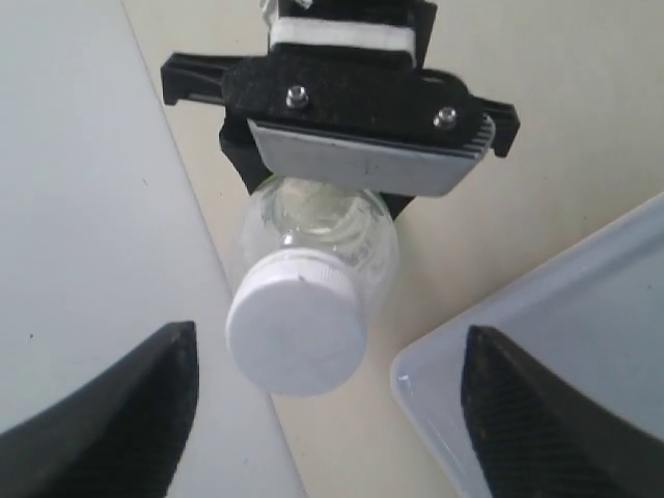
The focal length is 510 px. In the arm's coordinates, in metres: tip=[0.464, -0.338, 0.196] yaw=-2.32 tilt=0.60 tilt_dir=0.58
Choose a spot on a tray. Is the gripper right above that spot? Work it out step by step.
Tray: at (560, 343)
Where the gripper would land: (539, 212)
Error right in the image ≈ 0.018 m
Error up in the image ≈ -0.075 m
Image right, in the arm's axes = (cos(yaw), sin(yaw)) = (cos(-2.32), sin(-2.32)) = (-0.681, -0.732)
Image up, in the arm's axes = (-sin(yaw), cos(yaw)) = (0.732, -0.681)
Move = error right · image right + error up · image up = 0.018 · (-0.681, -0.732) + (-0.075) · (0.732, -0.681) = (-0.067, 0.038) m
New position = tip + move = (0.464, -0.338) + (-0.067, 0.038) = (0.397, -0.300) m
Length of the move = √((-0.067)² + 0.038²) = 0.077 m
Lined up (within 0.02 m)? 0.077 ≥ 0.02, so no
